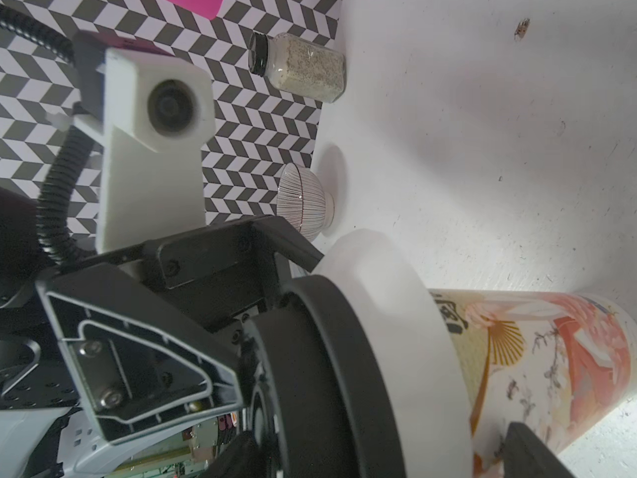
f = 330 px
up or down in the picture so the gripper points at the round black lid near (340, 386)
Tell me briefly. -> Up.
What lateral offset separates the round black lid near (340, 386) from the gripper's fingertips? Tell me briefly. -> For the round black lid near (340, 386): 4 millimeters left.
